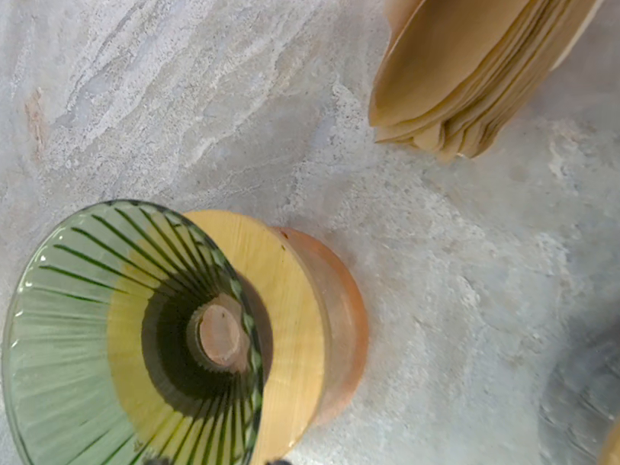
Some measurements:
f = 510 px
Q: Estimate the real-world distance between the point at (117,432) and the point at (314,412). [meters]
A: 0.072 meters
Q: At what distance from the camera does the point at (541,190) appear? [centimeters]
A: 27.1 centimeters
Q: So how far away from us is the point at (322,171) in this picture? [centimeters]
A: 30.1 centimeters
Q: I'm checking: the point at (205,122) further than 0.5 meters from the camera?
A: no
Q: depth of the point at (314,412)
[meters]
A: 0.196 meters
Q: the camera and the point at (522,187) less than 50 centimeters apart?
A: yes
